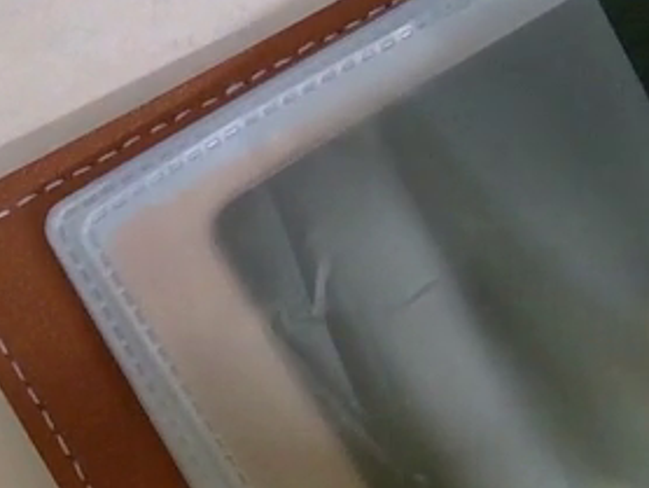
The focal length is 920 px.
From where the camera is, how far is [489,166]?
99mm

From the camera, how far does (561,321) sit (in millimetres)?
100

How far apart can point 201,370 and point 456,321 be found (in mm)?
27

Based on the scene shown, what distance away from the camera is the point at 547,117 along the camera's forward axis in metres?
0.102

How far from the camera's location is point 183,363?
0.093m

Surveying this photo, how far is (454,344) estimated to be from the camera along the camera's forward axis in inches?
3.86

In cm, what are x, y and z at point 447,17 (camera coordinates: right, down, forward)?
(1.3, -2.5, 10.3)

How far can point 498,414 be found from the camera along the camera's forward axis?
9.9cm

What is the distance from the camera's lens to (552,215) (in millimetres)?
100

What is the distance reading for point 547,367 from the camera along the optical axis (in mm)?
100

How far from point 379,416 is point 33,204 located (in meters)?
0.042

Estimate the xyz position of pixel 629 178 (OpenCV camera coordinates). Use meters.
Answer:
(0.033, -0.007, 0.102)

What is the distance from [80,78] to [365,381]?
4.5cm

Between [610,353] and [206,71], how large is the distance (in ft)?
0.175

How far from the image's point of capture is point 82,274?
9.2cm

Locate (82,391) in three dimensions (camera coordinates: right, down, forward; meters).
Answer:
(-0.025, 0.015, 0.094)
